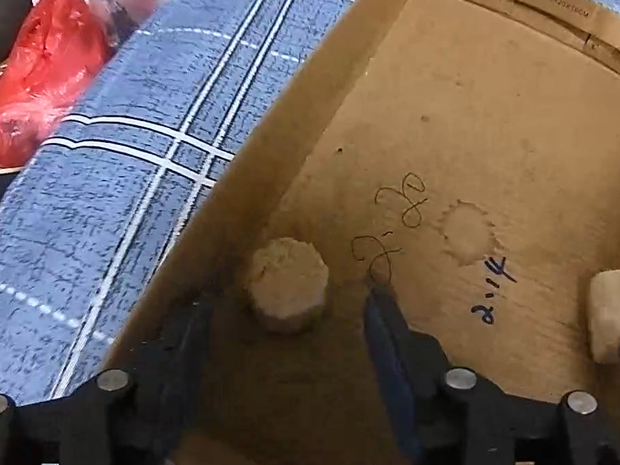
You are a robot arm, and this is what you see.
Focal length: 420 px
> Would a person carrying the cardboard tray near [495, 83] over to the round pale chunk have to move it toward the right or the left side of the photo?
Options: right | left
left
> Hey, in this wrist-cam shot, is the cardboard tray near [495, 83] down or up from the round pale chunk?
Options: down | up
up
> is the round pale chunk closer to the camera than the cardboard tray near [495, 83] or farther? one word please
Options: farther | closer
closer
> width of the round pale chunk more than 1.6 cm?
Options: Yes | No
Yes
